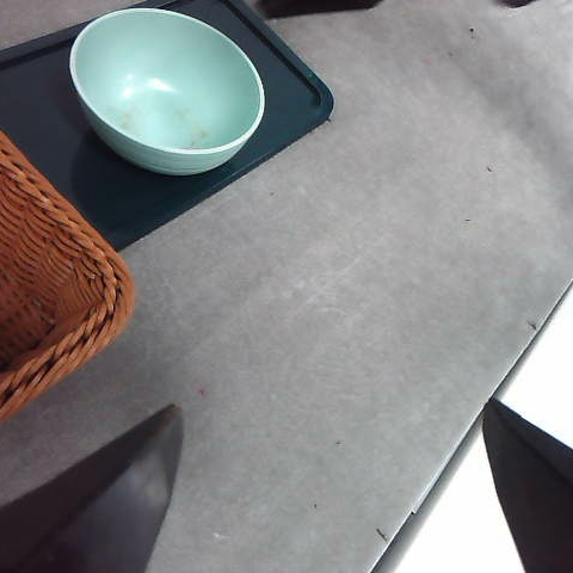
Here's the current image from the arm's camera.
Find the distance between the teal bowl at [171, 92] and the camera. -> 410 mm
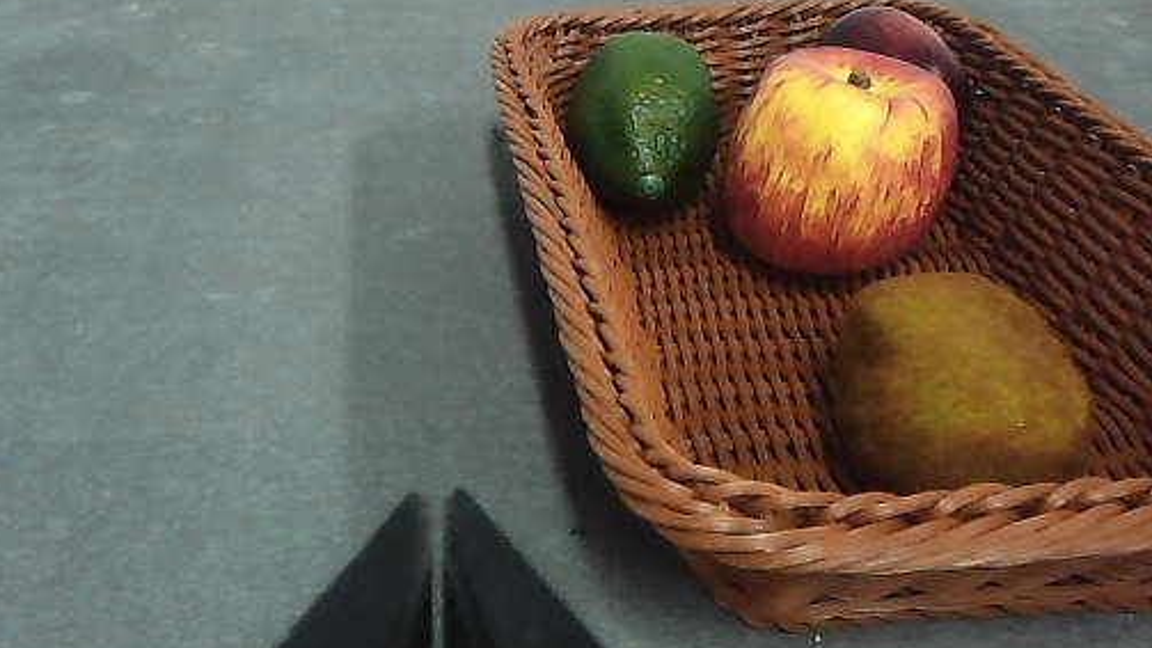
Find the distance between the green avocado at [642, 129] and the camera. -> 360 mm
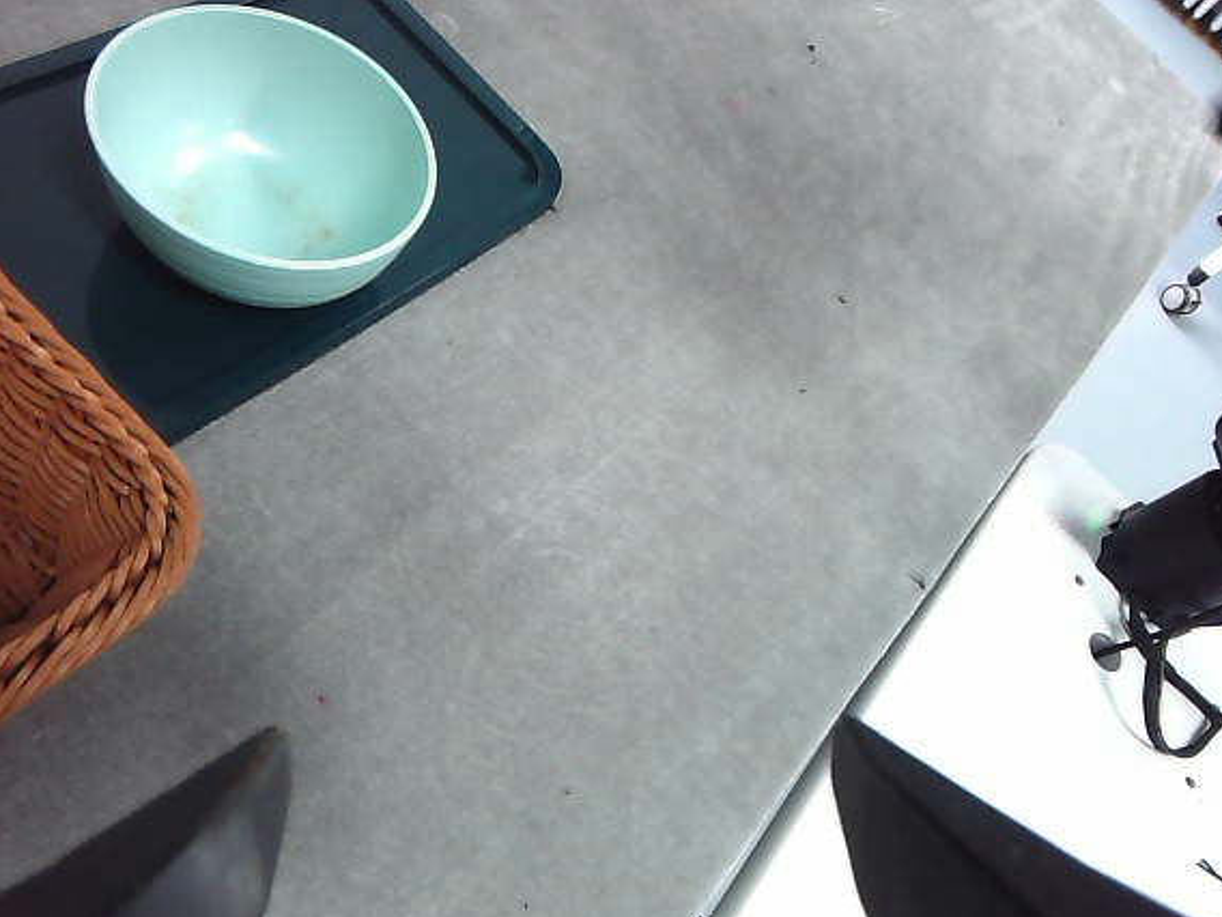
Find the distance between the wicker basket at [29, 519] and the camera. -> 306 mm
